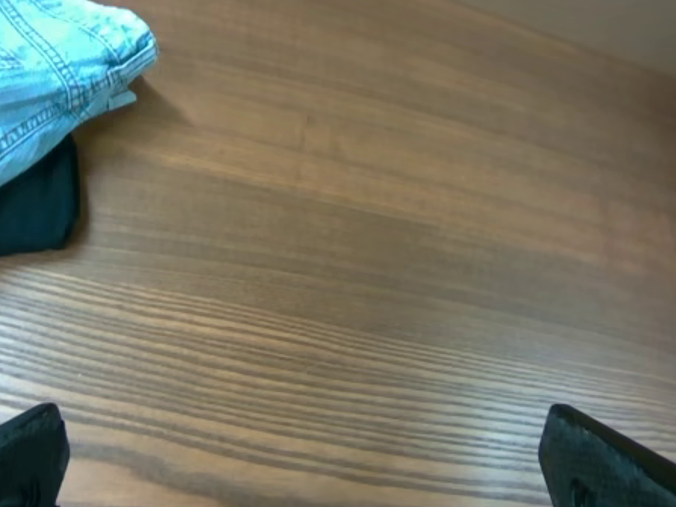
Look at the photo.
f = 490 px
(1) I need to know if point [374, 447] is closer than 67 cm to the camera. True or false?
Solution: true
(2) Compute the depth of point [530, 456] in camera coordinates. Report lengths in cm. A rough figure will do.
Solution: 42 cm
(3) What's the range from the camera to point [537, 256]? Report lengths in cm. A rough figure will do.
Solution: 53 cm
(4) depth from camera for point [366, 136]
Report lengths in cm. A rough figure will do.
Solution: 52 cm
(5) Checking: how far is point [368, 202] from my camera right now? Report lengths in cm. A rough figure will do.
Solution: 48 cm
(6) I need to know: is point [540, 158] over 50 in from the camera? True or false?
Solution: false
